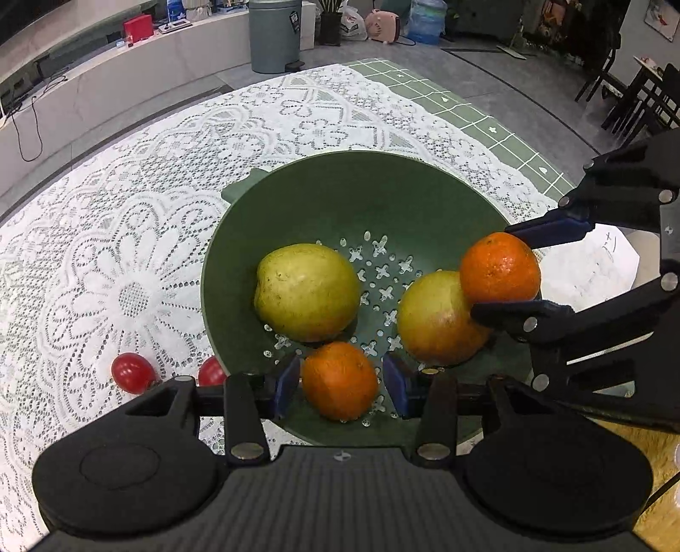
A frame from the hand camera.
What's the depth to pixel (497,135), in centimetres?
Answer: 40 cm
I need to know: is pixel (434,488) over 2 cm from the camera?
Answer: yes
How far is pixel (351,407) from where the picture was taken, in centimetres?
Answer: 15 cm
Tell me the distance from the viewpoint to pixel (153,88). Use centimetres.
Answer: 110 cm
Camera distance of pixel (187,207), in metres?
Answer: 0.28 m
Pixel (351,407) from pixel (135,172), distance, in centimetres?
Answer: 35 cm
